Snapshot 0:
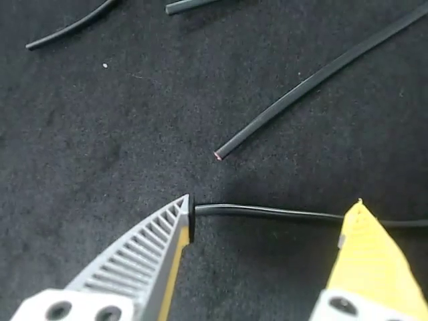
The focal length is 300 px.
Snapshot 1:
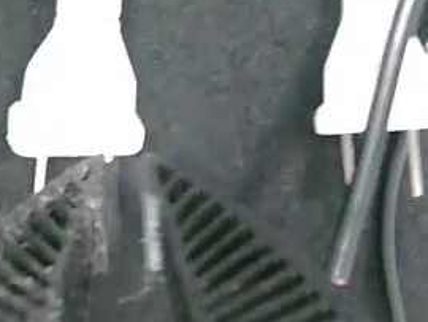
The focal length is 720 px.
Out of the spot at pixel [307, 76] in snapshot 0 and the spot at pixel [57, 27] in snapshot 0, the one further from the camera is the spot at pixel [57, 27] in snapshot 0.
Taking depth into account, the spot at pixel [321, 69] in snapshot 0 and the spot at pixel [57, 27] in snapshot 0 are 5.4 inches apart.
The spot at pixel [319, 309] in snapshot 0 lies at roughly 2.9 inches from the camera.
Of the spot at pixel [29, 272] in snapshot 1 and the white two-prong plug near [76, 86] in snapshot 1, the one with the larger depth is the white two-prong plug near [76, 86] in snapshot 1.
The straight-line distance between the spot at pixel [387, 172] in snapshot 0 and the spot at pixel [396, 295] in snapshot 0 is 2.4 inches.
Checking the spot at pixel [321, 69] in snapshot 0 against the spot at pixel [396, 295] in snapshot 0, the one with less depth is the spot at pixel [396, 295] in snapshot 0.
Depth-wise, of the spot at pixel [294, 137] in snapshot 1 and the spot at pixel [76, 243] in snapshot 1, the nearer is the spot at pixel [76, 243] in snapshot 1.
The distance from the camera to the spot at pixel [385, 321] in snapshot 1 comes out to 7.0 inches.
